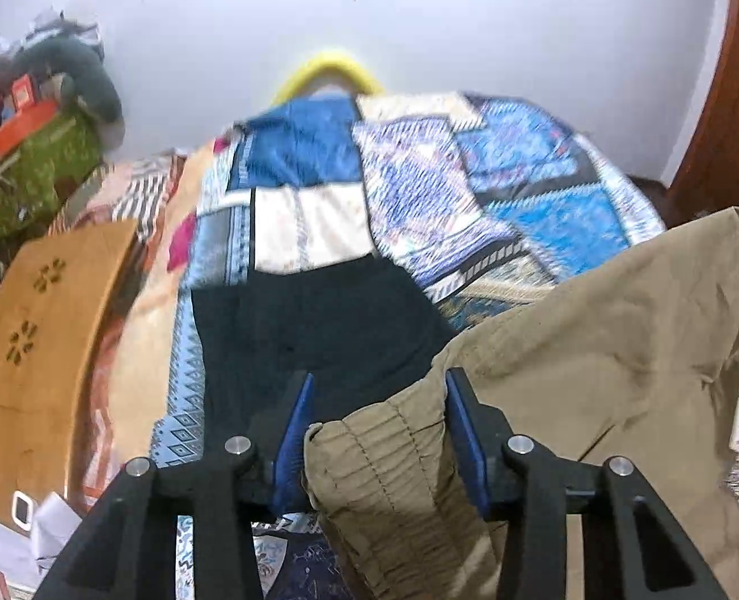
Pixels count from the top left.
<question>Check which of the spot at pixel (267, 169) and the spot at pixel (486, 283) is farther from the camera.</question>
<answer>the spot at pixel (267, 169)</answer>
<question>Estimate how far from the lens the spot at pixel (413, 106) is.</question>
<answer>55.1 centimetres</answer>
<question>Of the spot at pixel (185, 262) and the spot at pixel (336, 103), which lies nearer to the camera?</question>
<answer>the spot at pixel (185, 262)</answer>
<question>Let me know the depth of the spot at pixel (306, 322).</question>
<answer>35.7 centimetres</answer>
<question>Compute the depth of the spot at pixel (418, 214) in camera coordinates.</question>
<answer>48.7 centimetres</answer>
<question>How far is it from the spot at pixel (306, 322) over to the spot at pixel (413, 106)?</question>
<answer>44.0 centimetres</answer>
